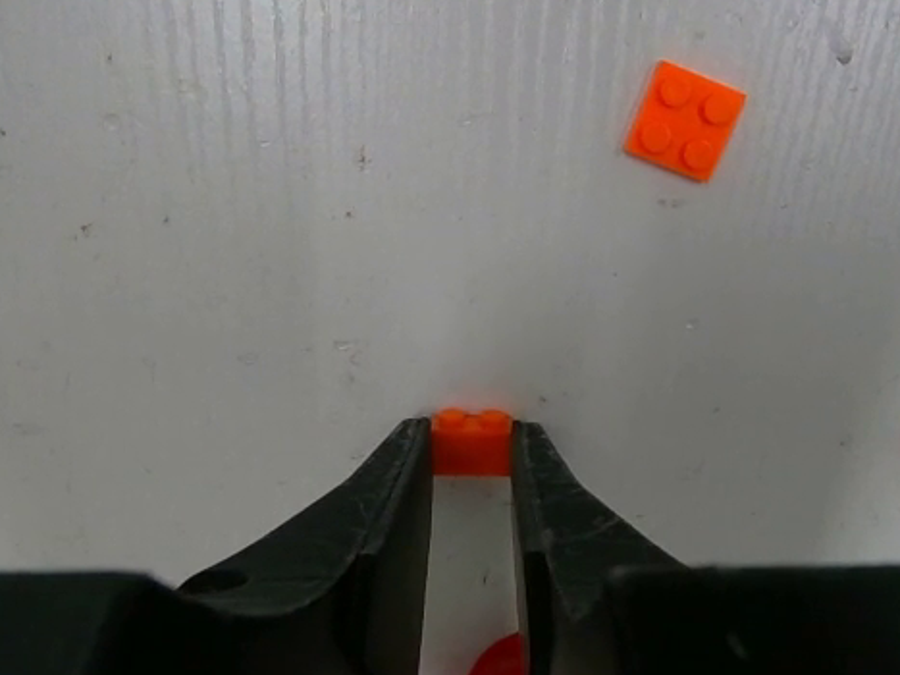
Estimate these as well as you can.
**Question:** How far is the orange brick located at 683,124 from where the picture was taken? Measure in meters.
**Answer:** 0.129 meters

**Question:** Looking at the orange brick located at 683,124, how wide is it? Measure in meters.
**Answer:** 0.016 meters

